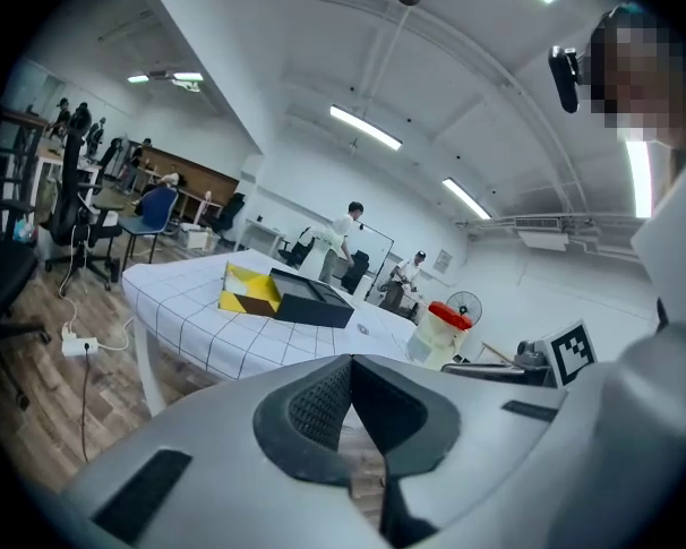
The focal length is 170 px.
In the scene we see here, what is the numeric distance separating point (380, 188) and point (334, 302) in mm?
3875

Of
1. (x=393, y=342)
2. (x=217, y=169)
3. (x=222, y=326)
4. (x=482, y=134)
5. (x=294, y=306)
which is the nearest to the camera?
(x=222, y=326)

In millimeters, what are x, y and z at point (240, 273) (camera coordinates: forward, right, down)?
(520, -339, -3)

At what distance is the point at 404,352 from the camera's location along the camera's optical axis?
60.5 centimetres

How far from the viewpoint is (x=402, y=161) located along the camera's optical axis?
3086 millimetres

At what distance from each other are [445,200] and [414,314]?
9.515 feet

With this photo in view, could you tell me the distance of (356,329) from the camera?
0.615 meters

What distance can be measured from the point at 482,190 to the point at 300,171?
3.940m

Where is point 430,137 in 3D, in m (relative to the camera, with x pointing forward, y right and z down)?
(2.230, 1.486, -2.351)

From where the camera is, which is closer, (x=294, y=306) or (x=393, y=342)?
(x=294, y=306)

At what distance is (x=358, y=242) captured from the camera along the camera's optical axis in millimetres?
3730

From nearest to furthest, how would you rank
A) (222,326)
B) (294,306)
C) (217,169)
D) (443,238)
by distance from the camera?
(222,326) < (294,306) < (217,169) < (443,238)

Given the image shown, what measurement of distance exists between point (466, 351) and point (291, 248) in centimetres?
448.6

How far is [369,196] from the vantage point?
368.1 centimetres

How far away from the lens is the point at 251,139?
2.531 metres

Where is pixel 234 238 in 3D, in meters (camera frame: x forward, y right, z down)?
(3.417, -2.411, -0.797)

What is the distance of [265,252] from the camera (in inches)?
145.18

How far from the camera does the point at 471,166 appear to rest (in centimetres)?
233.1

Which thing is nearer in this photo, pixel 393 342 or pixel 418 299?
pixel 393 342

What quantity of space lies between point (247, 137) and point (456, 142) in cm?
378.5

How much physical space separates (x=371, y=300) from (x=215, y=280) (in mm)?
3731

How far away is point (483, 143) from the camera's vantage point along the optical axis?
1750mm
